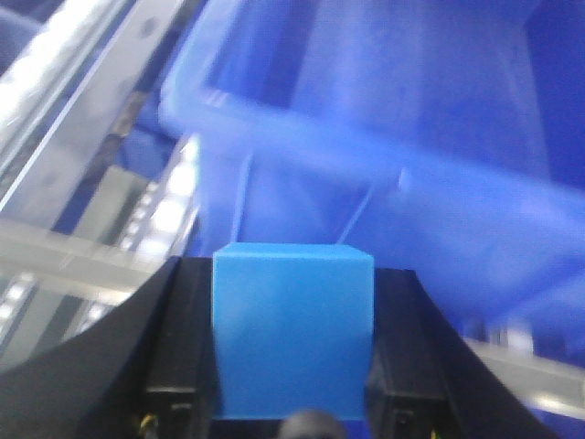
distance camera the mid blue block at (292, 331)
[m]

0.096 metres

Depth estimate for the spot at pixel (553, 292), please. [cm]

27.7 centimetres

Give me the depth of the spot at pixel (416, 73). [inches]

20.3 inches

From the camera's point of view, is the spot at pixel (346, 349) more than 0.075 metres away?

Yes

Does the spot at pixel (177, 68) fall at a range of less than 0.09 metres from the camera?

No

